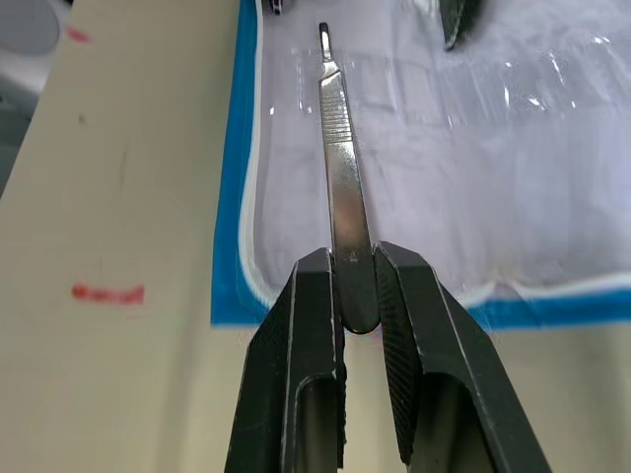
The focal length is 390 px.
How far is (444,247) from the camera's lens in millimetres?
139

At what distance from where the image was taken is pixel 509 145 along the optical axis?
6.19 inches

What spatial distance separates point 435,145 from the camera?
0.15 meters

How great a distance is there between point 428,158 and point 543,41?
3.03 inches

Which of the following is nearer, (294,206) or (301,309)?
(301,309)

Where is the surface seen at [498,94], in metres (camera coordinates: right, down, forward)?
(0.077, -0.059, 0.164)

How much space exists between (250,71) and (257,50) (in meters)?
0.01

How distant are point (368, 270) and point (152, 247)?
3.19 inches

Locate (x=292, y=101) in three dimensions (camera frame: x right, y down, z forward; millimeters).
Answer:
(-10, -51, 152)

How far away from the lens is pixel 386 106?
15.9cm

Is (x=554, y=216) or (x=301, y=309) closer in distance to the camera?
(x=301, y=309)

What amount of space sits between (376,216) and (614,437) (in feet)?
0.39

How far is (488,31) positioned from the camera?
170 mm

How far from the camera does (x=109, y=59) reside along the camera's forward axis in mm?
156

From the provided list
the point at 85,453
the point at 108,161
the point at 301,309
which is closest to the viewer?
the point at 301,309

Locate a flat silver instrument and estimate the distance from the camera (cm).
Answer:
(340, 168), 12.2 cm

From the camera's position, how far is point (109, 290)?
0.430ft

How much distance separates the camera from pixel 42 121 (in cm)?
14.4
